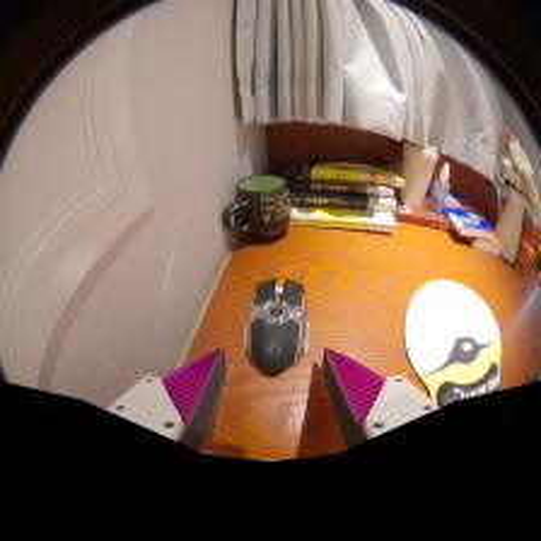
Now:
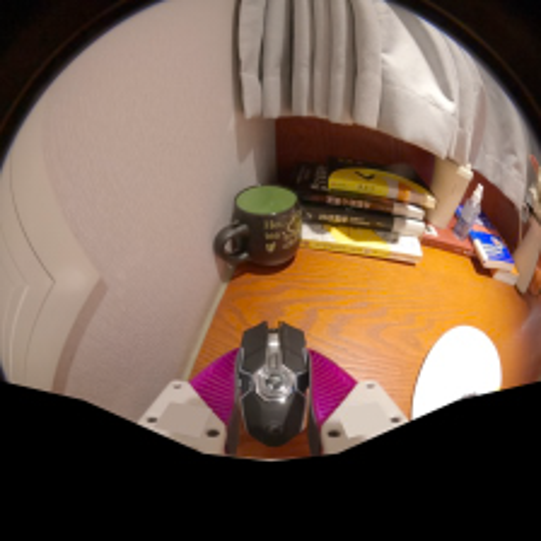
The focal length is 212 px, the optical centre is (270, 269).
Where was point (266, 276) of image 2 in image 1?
[264, 246]
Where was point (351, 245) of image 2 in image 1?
[333, 220]
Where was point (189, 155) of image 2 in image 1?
[207, 146]
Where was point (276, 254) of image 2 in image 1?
[271, 225]
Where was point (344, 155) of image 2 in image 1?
[325, 154]
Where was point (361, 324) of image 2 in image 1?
[345, 276]
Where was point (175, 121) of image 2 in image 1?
[199, 121]
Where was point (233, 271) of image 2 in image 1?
[236, 244]
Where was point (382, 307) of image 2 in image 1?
[363, 264]
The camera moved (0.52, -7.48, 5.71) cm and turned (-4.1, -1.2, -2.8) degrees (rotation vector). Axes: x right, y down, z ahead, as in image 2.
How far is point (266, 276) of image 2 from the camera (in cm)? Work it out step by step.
In image 1: (264, 246)
Lens distortion: small
Without the rotation = (264, 246) rotated by (4.1, 1.2, 2.8) degrees = (270, 230)
Shift in y = 230 - 276 = -46 px
Pixels from centre = 230 - 269 = -39 px
Depth = (focal length * move down - pixels from centre * move ahead) / shift = (212 * (-7.48) - (-39) * 5.71) / (-46) = (-1585.76 - (-222.69)) / (-46) = -1363.07 / (-46) = 29.6 cm
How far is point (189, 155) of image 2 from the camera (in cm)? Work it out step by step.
In image 1: (207, 146)
Lens distortion: too large to triangulate
Estimated depth ~ 16.1 cm
